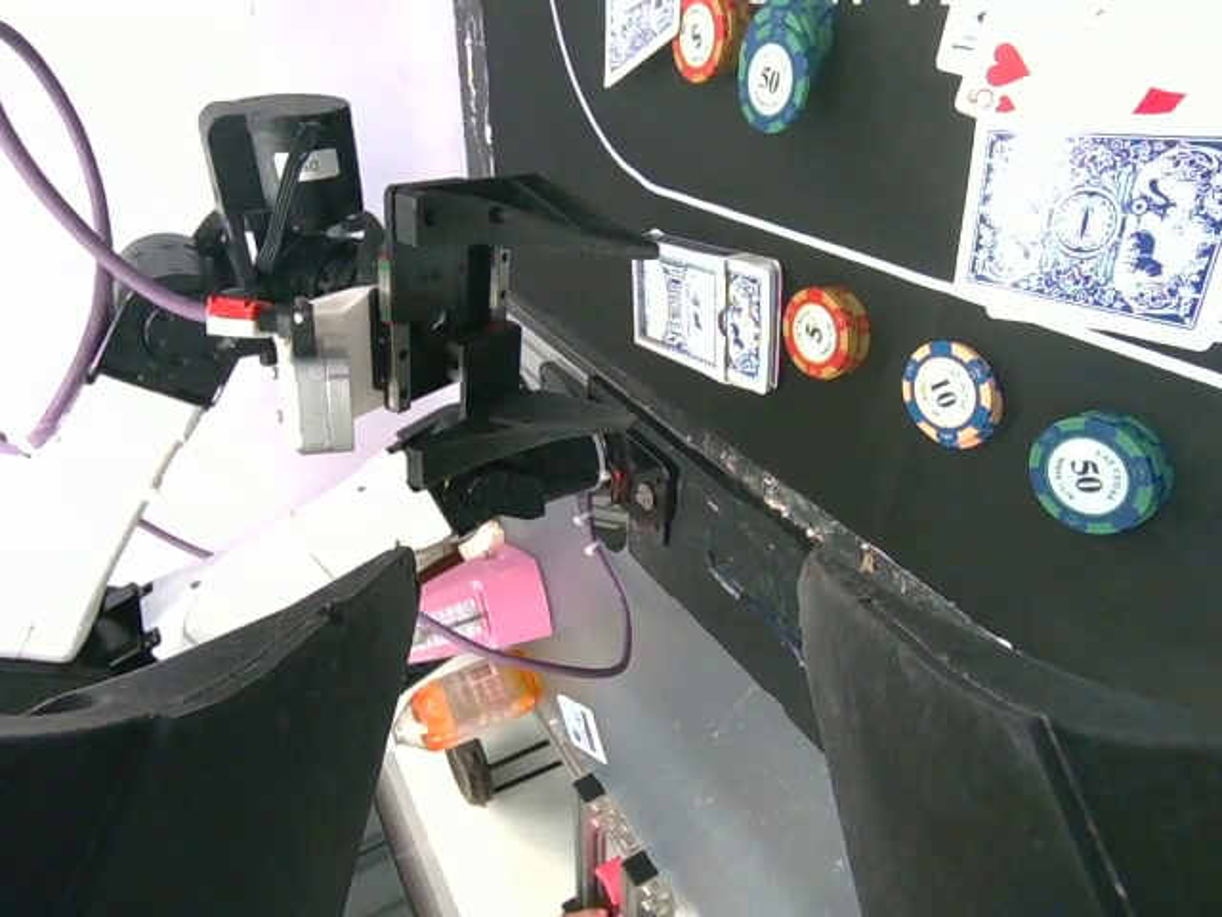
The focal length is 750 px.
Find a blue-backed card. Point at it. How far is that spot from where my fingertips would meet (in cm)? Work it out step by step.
Where the fingertips would meet: pixel (604, 565), depth: about 14.9 cm
Blue-backed card: pixel (1093, 230), depth: about 23.5 cm
Ahead = object depth - fingertip depth = 23.5 - 14.9 = 8.6 cm
Right of the fingertips: about 15.4 cm
Down from the fingertips: about -9.5 cm
Straight-line distance = sqrt(ahead^2 + right^2 + down^2) = sqrt(8.6^2 + 15.4^2 + (-9.5)^2) = 20.0 cm
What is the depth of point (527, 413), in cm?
40.1
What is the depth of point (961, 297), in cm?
28.3
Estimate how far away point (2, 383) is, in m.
0.635
